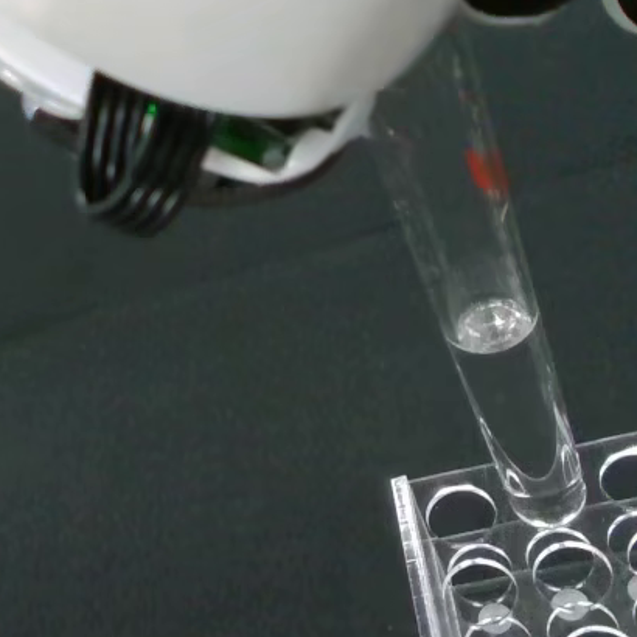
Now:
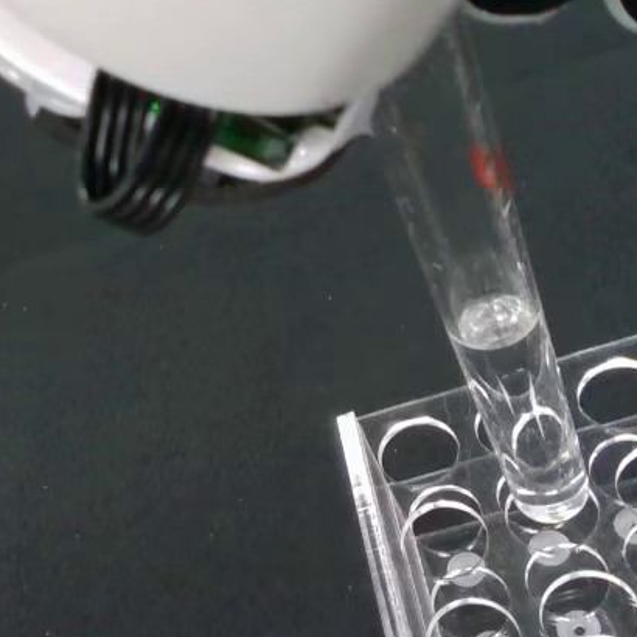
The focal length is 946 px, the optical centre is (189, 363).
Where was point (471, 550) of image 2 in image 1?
[501, 602]
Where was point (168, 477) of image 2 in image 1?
[229, 516]
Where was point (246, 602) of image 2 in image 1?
[296, 633]
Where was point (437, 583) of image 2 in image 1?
[470, 628]
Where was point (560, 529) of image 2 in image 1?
[580, 588]
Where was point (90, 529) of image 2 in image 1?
[157, 557]
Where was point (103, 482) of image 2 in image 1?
[169, 516]
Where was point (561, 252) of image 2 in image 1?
[594, 338]
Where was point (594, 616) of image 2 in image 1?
out of view
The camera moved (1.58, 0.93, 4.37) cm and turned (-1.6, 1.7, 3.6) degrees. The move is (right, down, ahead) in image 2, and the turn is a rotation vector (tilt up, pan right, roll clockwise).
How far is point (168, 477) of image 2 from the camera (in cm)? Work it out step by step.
Same point in image 1: (229, 516)
Lens distortion: small
Without the rotation = (229, 516) rotated by (1.6, -1.7, -3.6) degrees = (209, 487)
Disparity in x = 209 − 168 = 41 px
Pixels from centre = 209 − 189 = 20 px
Depth = (focal length × move right − pixels from centre × move ahead) ÷ disparity = (946 × 1.58 − 20 × 4.37) ÷ 41 = (1494.68 − 87.4) ÷ 41 = 1407.28 ÷ 41 = 34.3 cm
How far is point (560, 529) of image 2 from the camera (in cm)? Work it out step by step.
Same point in image 1: (580, 588)
Lens distortion: small
Without the rotation = (580, 588) rotated by (1.6, -1.7, -3.6) degrees = (558, 534)
Disparity in y = 534 − 529 = 5 px, too small to triangulate
Estimated depth ≈ 27.4 cm
